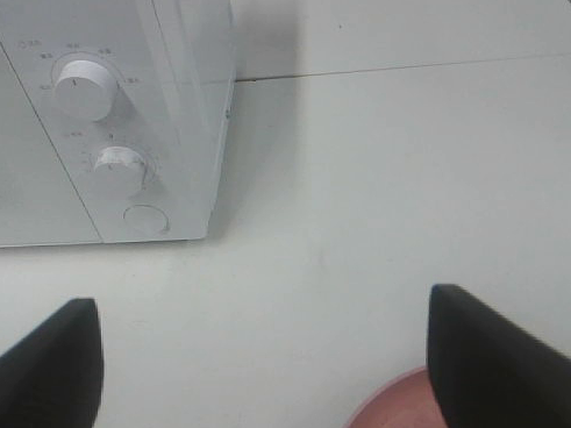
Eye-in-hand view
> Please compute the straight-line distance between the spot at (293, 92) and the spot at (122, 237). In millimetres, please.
They're about 257 mm apart.
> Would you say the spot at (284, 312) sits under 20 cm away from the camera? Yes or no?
no
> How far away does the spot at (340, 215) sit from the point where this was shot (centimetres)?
About 51 cm from the camera.
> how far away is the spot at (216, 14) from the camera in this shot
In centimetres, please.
The spot at (216, 14) sits about 55 cm away.
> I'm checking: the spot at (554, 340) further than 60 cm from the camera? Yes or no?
no
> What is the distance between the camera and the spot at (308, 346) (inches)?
Depth: 17 in.
